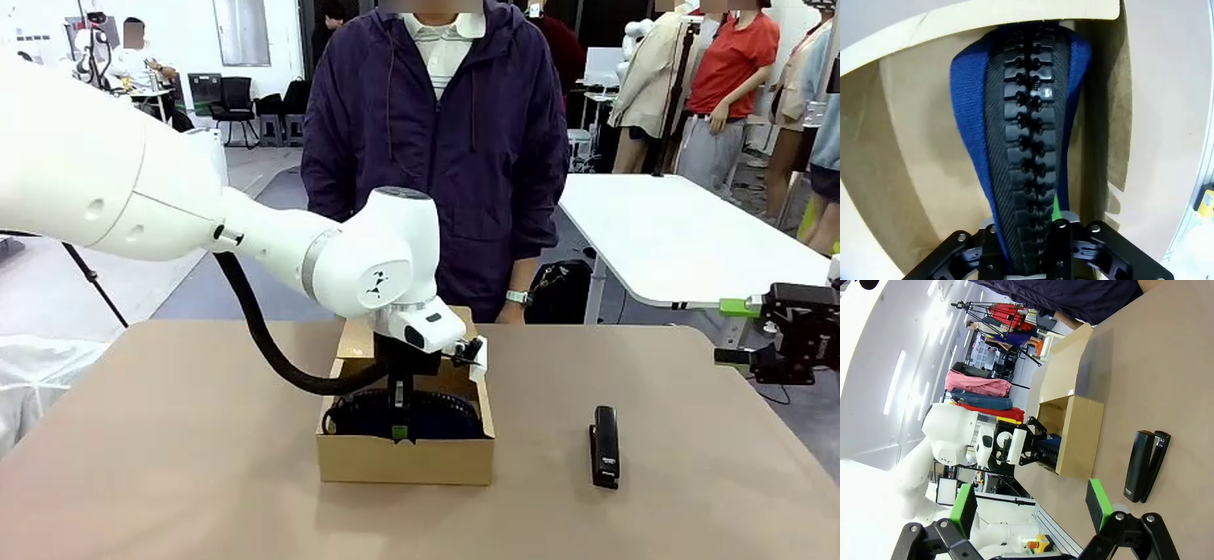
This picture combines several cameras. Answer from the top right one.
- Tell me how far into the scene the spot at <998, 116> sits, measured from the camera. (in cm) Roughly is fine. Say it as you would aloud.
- seven centimetres
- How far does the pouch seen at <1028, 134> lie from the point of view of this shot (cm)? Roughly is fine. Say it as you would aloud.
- seven centimetres
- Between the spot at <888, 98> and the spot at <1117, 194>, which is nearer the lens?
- the spot at <1117, 194>
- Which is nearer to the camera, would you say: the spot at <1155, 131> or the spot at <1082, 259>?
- the spot at <1082, 259>
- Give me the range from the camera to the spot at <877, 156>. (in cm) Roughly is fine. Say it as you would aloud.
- fifteen centimetres
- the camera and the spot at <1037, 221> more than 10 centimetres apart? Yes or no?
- no
